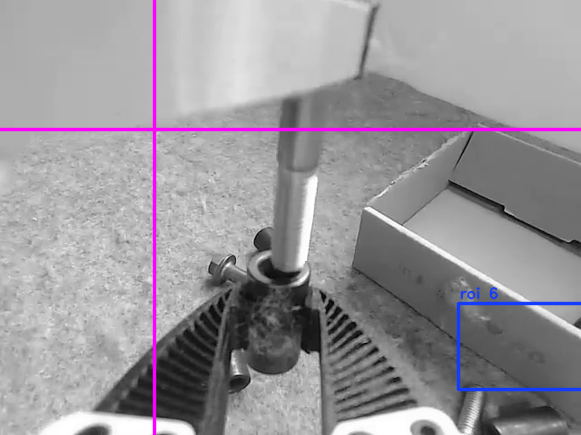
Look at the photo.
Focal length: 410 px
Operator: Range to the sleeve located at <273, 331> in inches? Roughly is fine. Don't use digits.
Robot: Four inches.
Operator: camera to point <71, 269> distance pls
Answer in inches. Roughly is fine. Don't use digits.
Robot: Ten inches.
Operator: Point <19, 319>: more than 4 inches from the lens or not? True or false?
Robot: True.
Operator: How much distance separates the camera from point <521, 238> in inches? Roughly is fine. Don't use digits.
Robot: Twelve inches.
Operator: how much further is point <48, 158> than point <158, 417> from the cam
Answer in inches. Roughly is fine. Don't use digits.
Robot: Eleven inches.
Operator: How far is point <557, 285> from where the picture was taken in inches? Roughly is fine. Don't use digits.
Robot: Eleven inches.
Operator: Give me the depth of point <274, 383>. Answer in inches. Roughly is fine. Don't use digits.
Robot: Eight inches.
